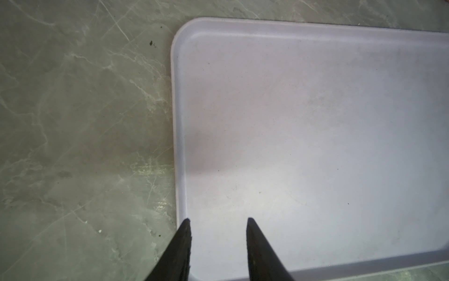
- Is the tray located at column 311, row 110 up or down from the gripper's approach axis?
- up
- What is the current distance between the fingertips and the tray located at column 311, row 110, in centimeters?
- 16.0 centimeters
